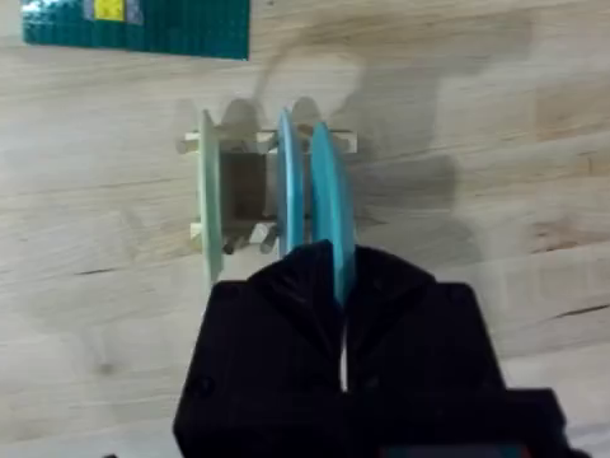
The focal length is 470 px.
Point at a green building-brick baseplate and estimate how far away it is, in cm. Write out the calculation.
Position in the image: (189, 27)
Endpoints: (23, 29), (248, 29)
Size in the image = 248 - 23 = 225 px
True size ≈ 16.1 cm
Depth = focal length × true size / size in the image = 470 × 16.1 / 225 = 33.6 cm
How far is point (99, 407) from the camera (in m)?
0.39
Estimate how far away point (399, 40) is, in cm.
34.8
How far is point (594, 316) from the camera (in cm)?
39.8
